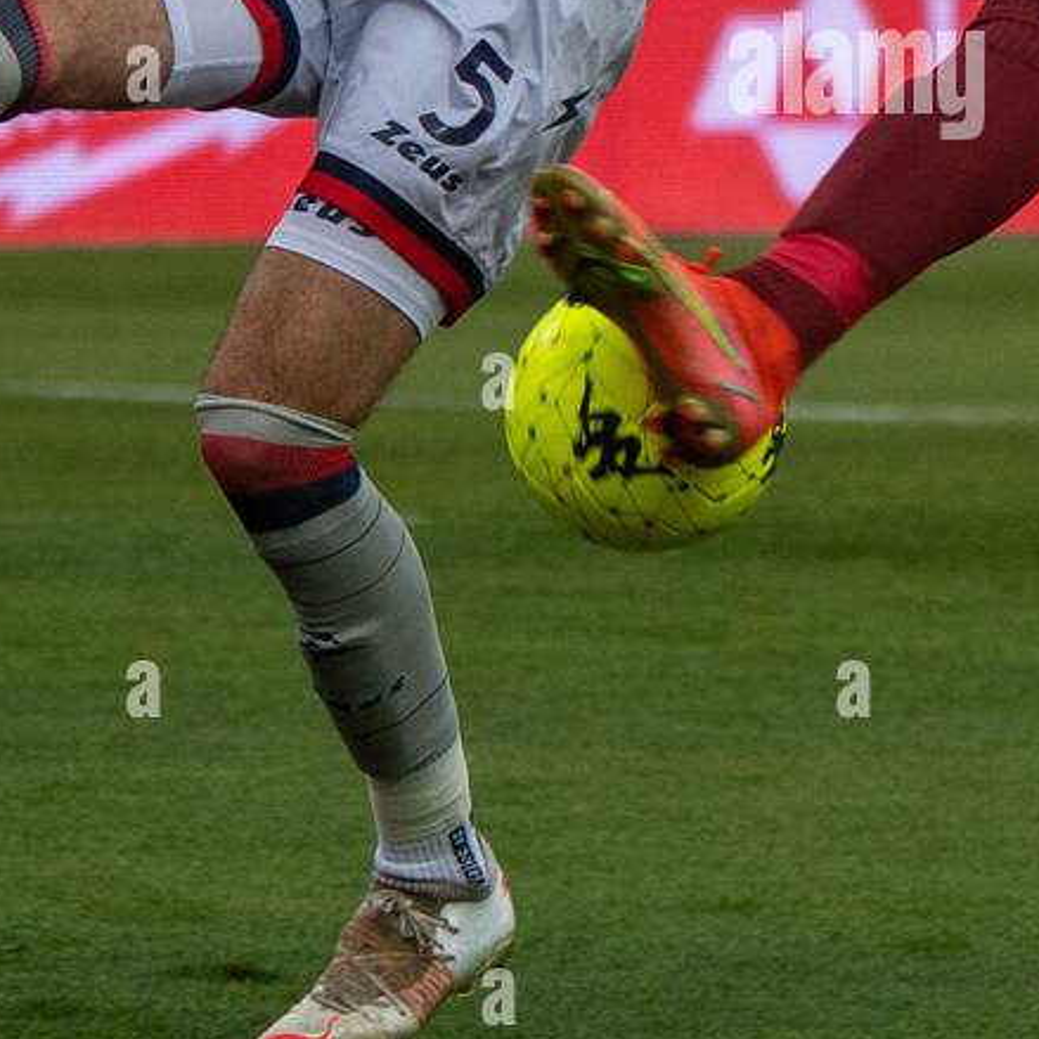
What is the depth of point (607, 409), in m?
4.70
